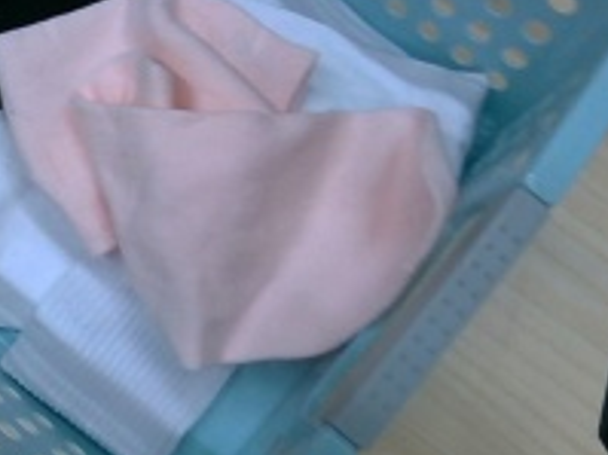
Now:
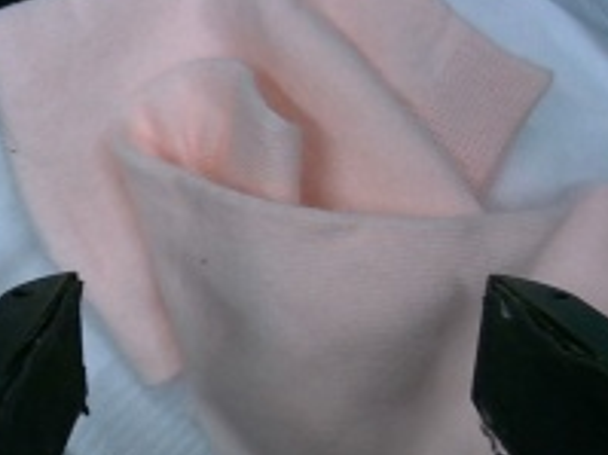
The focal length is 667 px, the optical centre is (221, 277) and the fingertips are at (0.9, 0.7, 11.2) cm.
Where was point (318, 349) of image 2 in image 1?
[188, 187]
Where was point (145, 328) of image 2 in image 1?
[92, 217]
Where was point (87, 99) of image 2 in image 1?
[55, 82]
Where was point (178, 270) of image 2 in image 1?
[111, 168]
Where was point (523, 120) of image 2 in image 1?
[306, 78]
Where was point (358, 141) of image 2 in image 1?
[209, 87]
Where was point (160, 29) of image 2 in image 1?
[98, 44]
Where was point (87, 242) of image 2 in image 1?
[56, 168]
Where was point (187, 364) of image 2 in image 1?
[120, 236]
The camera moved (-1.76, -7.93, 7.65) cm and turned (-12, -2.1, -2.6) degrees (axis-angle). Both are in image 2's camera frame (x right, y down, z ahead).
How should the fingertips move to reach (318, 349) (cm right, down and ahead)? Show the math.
Match in image 1: (188, 187)
Lens distortion: small
Without the rotation = (188, 187) rotated by (12, 2.1, 2.6) degrees = (219, 38)
Disparity in y = 38 - 349 = -311 px
Pixels from centre = 38 - 277 = -239 px
Depth = (focal length × move down - pixels from centre × move ahead) / disparity = (667 × (-7.93) - (-239) × 7.65) / (-311) = (-5289.31 - (-1828.35)) / (-311) = -3460.96 / (-311) = 11.1 cm
Right of the camera = (x - centre x) × depth / focal length = (318 - 221) × 11.1 / 667 = 1.6 cm
Down from the camera = (y - centre y) × depth / focal length = (349 - 277) × 11.1 / 667 = 1.2 cm
From the fingertips = (right, down, depth) - fingertips = (1.6, 1.2, 11.1) - (0.9, 0.7, 11.2) = (0.7, 0.5, -0.1) cm
Would the fingertips close on that exact spot? yes
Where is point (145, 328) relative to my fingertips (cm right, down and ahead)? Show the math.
Match in image 1: (92, 217)
Lens distortion: small
Without the rotation = (92, 217) rotated by (12, 2.1, 2.6) degrees = (118, 67)
Disparity in y = 67 - 328 = -261 px
Pixels from centre = 67 - 277 = -210 px
Depth = (focal length × move down - pixels from centre × move ahead) / disparity = (667 × (-7.93) - (-210) × 7.65) / (-261) = (-5289.31 - (-1606.5)) / (-261) = -3682.81 / (-261) = 14.1 cm
Right of the camera = (x - centre x) × depth / focal length = (145 - 221) × 14.1 / 667 = -1.6 cm
Down from the camera = (y - centre y) × depth / focal length = (328 - 277) × 14.1 / 667 = 1.1 cm
From the fingertips = (right, down, depth) - fingertips = (-1.6, 1.1, 14.1) - (0.9, 0.7, 11.2) = (-2.5, 0.4, 2.9) cm
Would the fingertips close on that exact spot? no
